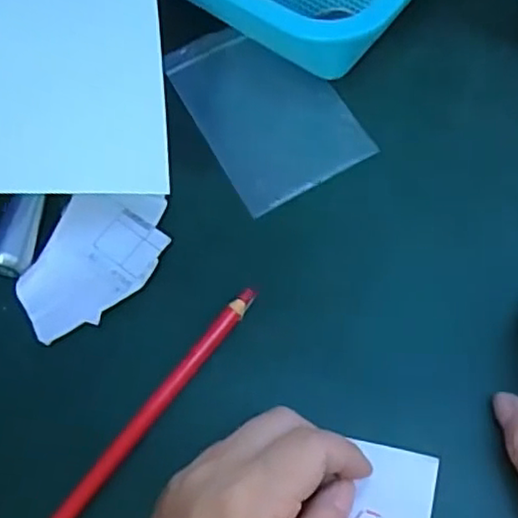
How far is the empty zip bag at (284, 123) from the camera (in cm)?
37.3
